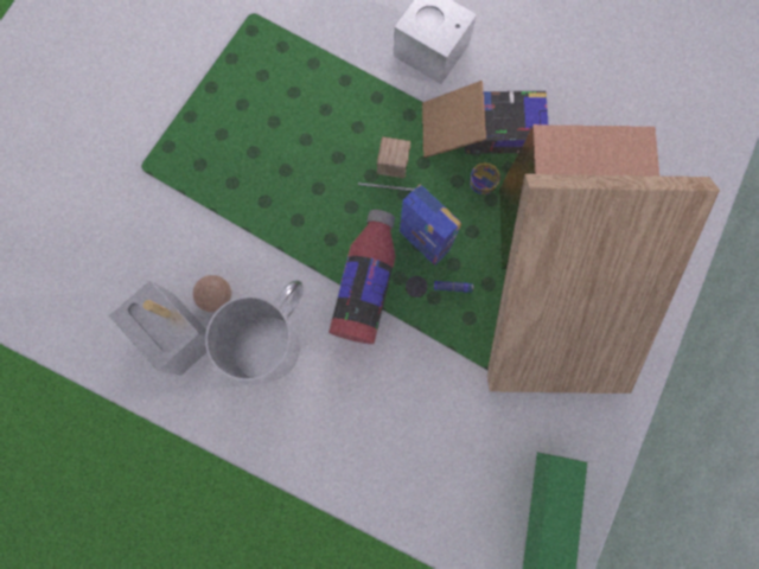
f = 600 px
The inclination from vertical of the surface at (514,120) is 90 degrees.
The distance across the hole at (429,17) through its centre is 1.3 inches.
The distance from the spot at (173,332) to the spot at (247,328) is 3.7 inches.
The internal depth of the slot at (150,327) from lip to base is 0.3 inches.
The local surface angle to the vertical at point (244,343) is 90 degrees.
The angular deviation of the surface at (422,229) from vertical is 0 degrees.
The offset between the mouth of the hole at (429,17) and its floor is 0.2 inches.
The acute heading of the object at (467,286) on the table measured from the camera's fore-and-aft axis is 86 degrees.
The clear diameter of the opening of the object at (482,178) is 1.2 inches.
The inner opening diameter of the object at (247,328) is 3.1 inches.
